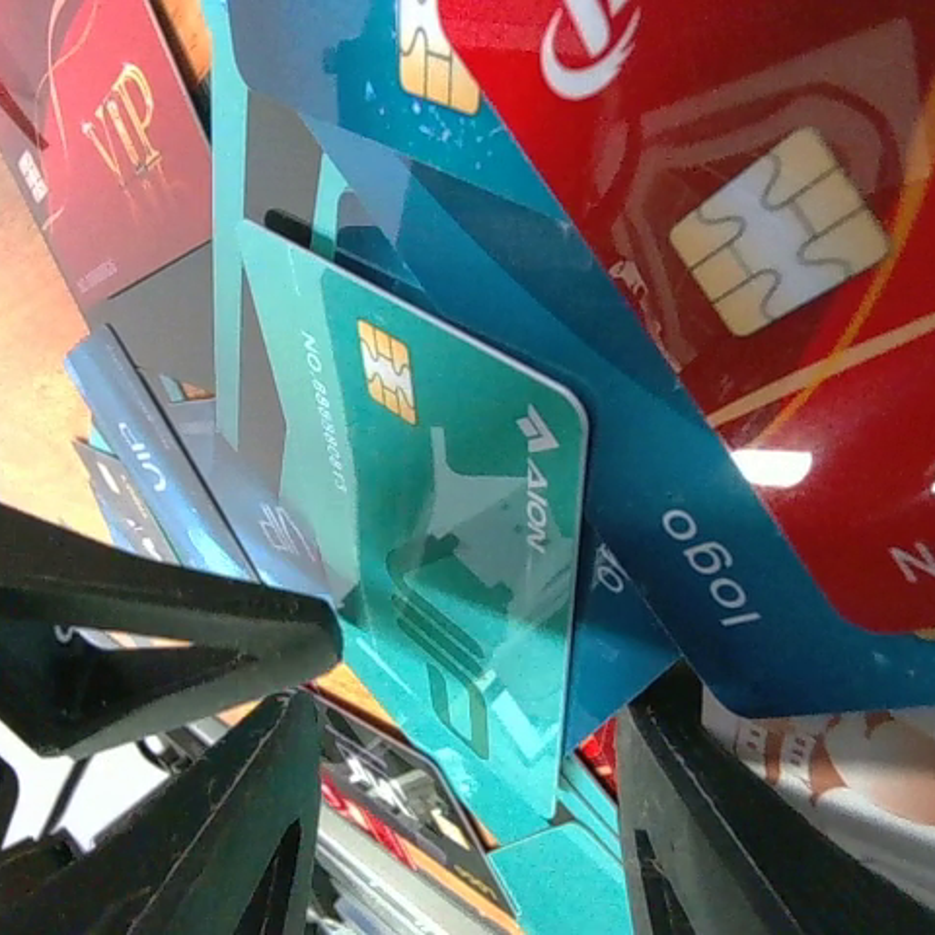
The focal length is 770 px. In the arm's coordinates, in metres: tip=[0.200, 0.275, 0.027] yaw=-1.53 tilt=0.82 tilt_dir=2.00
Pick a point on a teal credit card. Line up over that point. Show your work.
Teal credit card: at (437, 456)
Where the gripper would land: (539, 667)
Gap right in the image ≈ -0.016 m
Gap up in the image ≈ 0.030 m
Image right, in the arm's axes = (cos(yaw), sin(yaw)) = (cos(-1.53), sin(-1.53)) = (0.041, -0.999)
Image up, in the arm's axes = (-sin(yaw), cos(yaw)) = (0.999, 0.041)
Move = gap right × image right + gap up × image up = -0.016 × (0.041, -0.999) + 0.030 × (0.999, 0.041) = (0.029, 0.017) m
Goal = tip + move = (0.200, 0.275) + (0.029, 0.017) = (0.229, 0.292) m
Length of the move = √(0.029² + 0.017²) = 0.034 m
Lined up before the move (within 0.02 m)? 0.034 ≥ 0.02, so no
